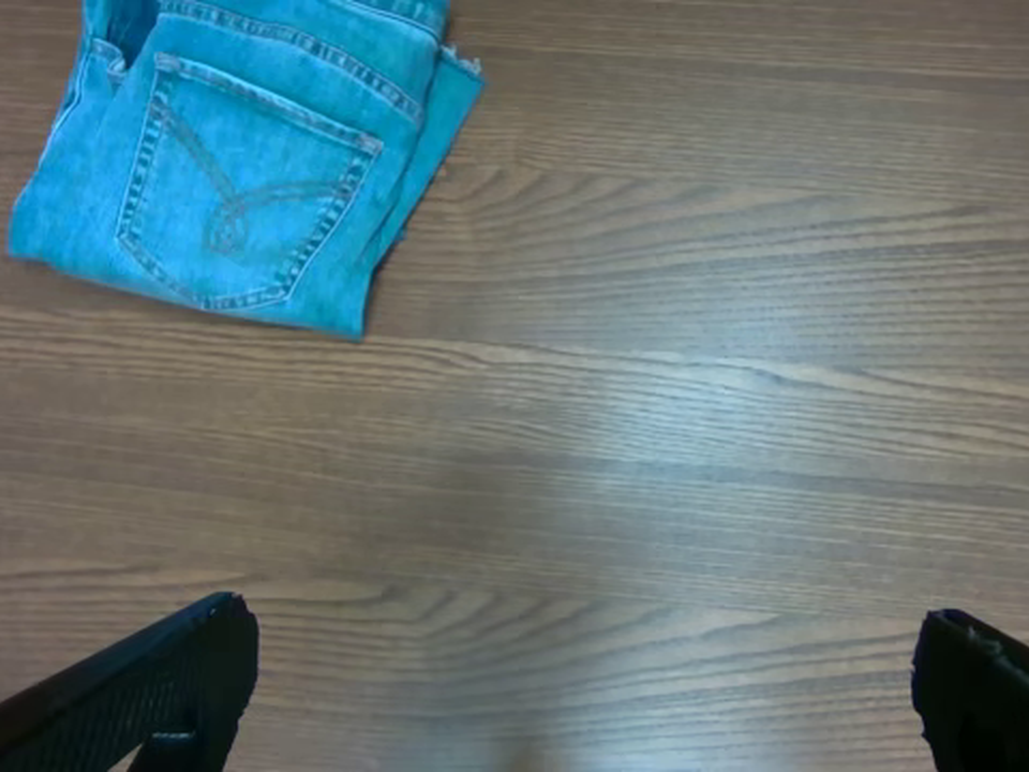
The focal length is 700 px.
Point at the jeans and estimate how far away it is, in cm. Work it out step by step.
Position in the image: (245, 174)
Endpoints: (65, 90), (429, 181)
Span in the image = √((429 - 65)² + (181 - 90)²) = 375 px
Physical span ≈ 24.1 cm
Distance from the camera = focal length × physical span / span in the image = 700 × 24.1 / 375 = 45.0 cm
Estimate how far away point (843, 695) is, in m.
0.442
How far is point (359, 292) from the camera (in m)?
0.429
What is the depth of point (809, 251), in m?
0.473
